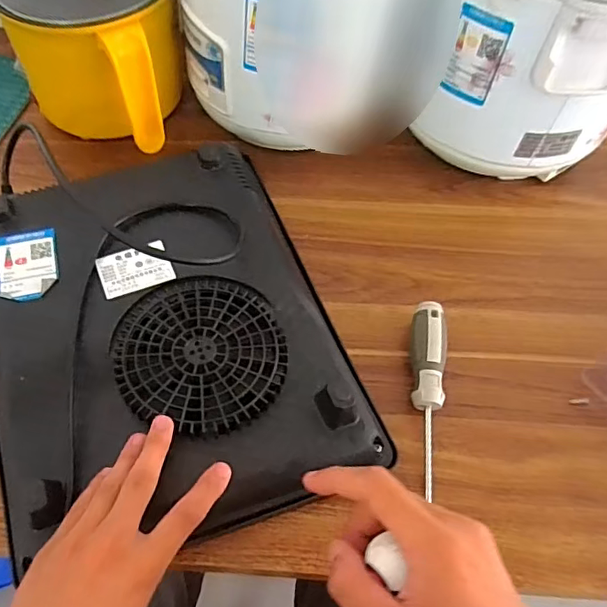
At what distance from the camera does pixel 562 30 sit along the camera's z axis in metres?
0.437

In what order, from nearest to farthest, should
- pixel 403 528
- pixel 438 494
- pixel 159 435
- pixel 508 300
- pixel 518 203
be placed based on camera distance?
pixel 403 528, pixel 159 435, pixel 438 494, pixel 508 300, pixel 518 203

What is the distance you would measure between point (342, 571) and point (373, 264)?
310 mm

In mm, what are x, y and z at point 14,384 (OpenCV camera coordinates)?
(-205, 57, 352)

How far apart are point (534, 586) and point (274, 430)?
203mm

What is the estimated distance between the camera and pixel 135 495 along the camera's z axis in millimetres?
297

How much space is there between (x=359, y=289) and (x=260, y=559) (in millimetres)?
246

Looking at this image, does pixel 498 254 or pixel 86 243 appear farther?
pixel 498 254

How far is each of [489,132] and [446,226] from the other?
84 mm

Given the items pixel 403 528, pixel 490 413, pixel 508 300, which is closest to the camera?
pixel 403 528

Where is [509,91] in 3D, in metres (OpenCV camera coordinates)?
(0.162, -0.165, 0.485)

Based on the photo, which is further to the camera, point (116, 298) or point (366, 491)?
point (116, 298)

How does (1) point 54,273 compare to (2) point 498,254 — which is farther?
(2) point 498,254

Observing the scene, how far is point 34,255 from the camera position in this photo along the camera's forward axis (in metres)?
0.408

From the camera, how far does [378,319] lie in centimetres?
46.9

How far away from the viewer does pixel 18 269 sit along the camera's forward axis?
400mm

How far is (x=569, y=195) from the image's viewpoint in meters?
0.580

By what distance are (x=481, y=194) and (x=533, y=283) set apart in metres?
0.115

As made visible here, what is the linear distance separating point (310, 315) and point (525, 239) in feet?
0.811

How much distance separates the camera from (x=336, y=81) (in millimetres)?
515

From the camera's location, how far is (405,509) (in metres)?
0.243

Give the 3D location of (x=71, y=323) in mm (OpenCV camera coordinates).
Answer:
(-170, 15, 375)

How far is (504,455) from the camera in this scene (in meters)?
0.409
